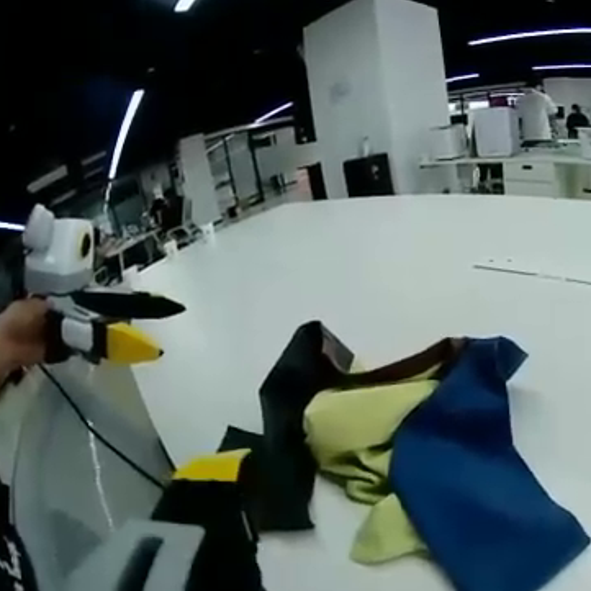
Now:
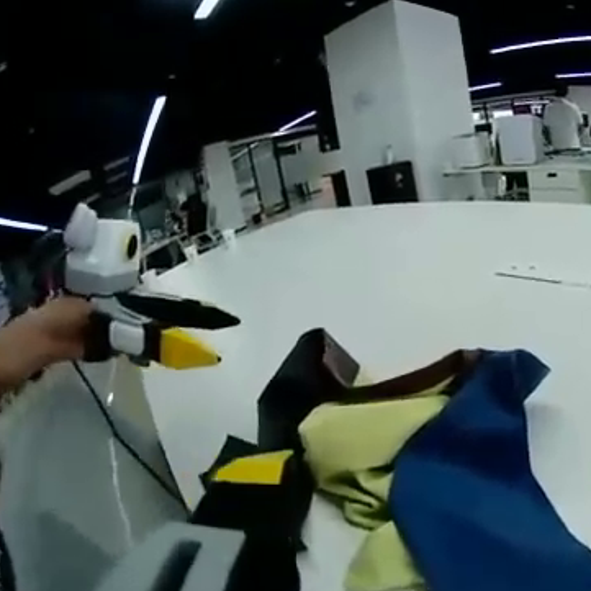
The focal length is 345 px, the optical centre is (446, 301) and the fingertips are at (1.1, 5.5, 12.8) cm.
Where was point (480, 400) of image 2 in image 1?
[466, 383]
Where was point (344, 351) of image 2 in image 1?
[339, 341]
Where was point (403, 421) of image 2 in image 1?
[397, 404]
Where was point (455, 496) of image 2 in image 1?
[449, 470]
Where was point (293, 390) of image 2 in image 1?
[294, 379]
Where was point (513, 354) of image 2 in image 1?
[495, 341]
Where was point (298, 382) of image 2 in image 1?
[298, 371]
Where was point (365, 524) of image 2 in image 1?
[367, 499]
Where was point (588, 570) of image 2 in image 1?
[571, 533]
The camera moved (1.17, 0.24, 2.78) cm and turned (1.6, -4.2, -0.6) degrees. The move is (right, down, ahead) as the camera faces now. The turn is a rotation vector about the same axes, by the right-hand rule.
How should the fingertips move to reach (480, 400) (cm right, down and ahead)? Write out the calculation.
Same point in image 1: (466, 383)
Lens distortion: too large to triangulate
Depth by eye ≈ 25.1 cm
Right of the camera ≈ 2.6 cm
Down from the camera ≈ 7.4 cm
Offset = (right, down, depth) − fingertips = (2.6, 7.4, 25.1) − (1.1, 5.5, 12.8) = (1.5, 1.9, 12.3) cm
Is that point where the fingertips would close? no
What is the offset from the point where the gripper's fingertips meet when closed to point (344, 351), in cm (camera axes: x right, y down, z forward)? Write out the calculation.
Same point in image 1: (339, 341)
Lens distortion: small
Corrected for the turn = (339, 341) rotated by (-1.6, 4.2, 0.6) degrees = (365, 349)
Shift in x = 365 − 344 = 21 px
Pixels from centre = 365 − 446 = -81 px
Depth = (focal length × move right − pixels from centre × move ahead) / shift = (345 × 1.17 − (-81) × 2.78) / 21 = (403.65 − (-225.18)) / 21 = 628.83 / 21 = 29.9 cm
Right of the camera ≈ -9.2 cm
Down from the camera ≈ 4.5 cm
Offset = (right, down, depth) − fingertips = (-9.2, 4.5, 29.9) − (1.1, 5.5, 12.8) = (-10.3, -1.0, 17.1) cm
Is that point where the fingertips would close? no
